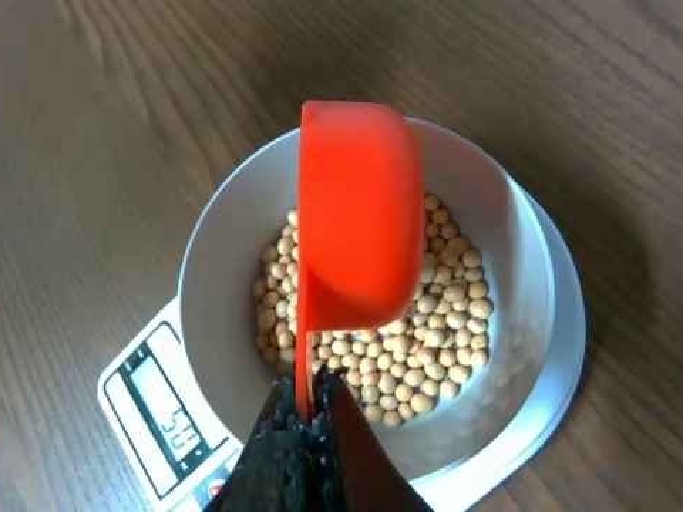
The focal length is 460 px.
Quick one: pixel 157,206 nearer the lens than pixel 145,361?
no
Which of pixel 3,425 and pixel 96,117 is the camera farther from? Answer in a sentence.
Pixel 96,117 is further.
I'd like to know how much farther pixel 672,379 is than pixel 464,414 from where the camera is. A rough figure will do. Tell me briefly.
0.04 m more distance.
